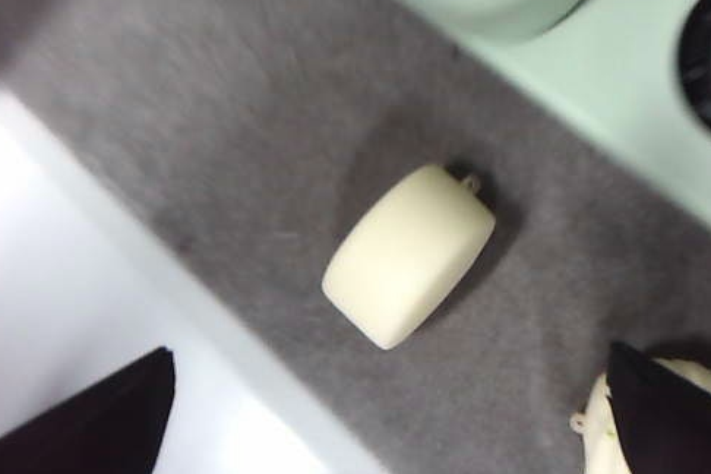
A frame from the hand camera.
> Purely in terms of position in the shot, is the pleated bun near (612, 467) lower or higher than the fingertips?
Lower
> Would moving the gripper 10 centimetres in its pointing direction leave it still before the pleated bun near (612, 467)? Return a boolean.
False
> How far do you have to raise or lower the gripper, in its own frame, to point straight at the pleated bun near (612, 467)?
7.3 centimetres down
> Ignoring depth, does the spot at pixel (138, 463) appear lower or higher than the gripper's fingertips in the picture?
Lower
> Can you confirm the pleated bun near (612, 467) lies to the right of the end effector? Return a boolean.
True
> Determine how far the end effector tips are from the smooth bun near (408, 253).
8.9 centimetres
